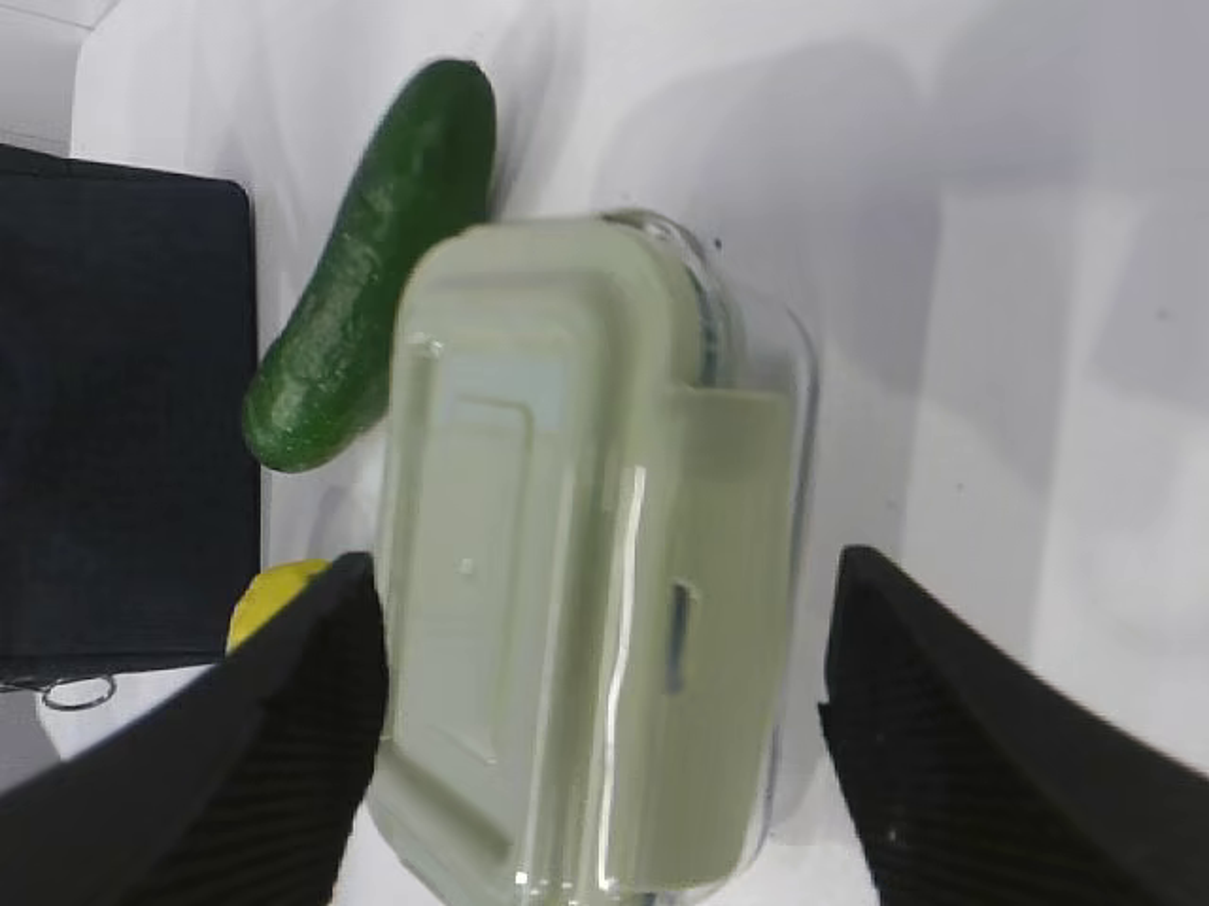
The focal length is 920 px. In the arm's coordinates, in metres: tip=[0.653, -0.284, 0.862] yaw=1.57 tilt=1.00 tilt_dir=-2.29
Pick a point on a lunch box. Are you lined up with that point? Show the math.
Lunch box: pixel (567, 550)
Where the gripper would land, going straight down: (939, 594)
Gap right in the image ~ -0.037 m
Gap up in the image ~ 0.009 m
Image right, in the arm's axes = (cos(yaw), sin(yaw)) = (cos(1.57), sin(1.57)) = (0.001, 1.000)
Image up, in the arm's axes = (-sin(yaw), cos(yaw)) = (-1.000, 0.001)
Move = gap right * image right + gap up * image up = -0.037 * (0.001, 1.000) + 0.009 * (-1.000, 0.001) = (-0.009, -0.037) m
New position = tip + move = (0.653, -0.284) + (-0.009, -0.037) = (0.644, -0.321) m
Length of the move = sqrt((-0.009)**2 + (-0.037)**2) = 0.038 m
Lined up (within 0.02 m)? 0.038 >= 0.02, so no
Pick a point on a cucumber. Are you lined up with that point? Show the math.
Cucumber: pixel (371, 265)
Where the gripper would land, going straight down: (939, 594)
Gap right in the image ~ -0.159 m
Gap up in the image ~ 0.098 m
Image right, in the arm's axes = (cos(yaw), sin(yaw)) = (cos(1.57), sin(1.57)) = (0.001, 1.000)
Image up, in the arm's axes = (-sin(yaw), cos(yaw)) = (-1.000, 0.001)
Move = gap right * image right + gap up * image up = -0.159 * (0.001, 1.000) + 0.098 * (-1.000, 0.001) = (-0.098, -0.159) m
New position = tip + move = (0.653, -0.284) + (-0.098, -0.159) = (0.555, -0.443) m
Length of the move = sqrt((-0.098)**2 + (-0.159)**2) = 0.187 m
Lined up (within 0.02 m)? 0.187 >= 0.02, so no
